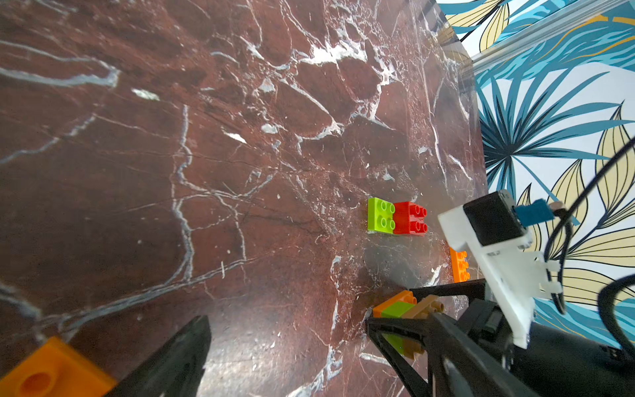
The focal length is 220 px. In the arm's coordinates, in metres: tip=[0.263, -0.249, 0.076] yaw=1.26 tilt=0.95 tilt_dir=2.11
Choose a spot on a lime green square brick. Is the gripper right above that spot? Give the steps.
Lime green square brick: pixel (380, 208)
Going straight down, the gripper lands at: (249, 298)
Gap right in the picture ~ 0.129 m
Gap up in the picture ~ 0.063 m
Picture right, in the arm's axes = (cos(yaw), sin(yaw)) = (cos(1.26), sin(1.26)) = (0.306, 0.952)
Picture up, in the arm's axes = (-sin(yaw), cos(yaw)) = (-0.952, 0.306)
Move = gap right * picture right + gap up * picture up = 0.129 * (0.306, 0.952) + 0.063 * (-0.952, 0.306) = (-0.021, 0.142) m
Goal = tip + move = (0.263, -0.249) + (-0.021, 0.142) = (0.242, -0.107) m
Distance to move = sqrt((-0.021)**2 + 0.142**2) = 0.144 m
Lined up (within 0.02 m)? 0.144 >= 0.02, so no
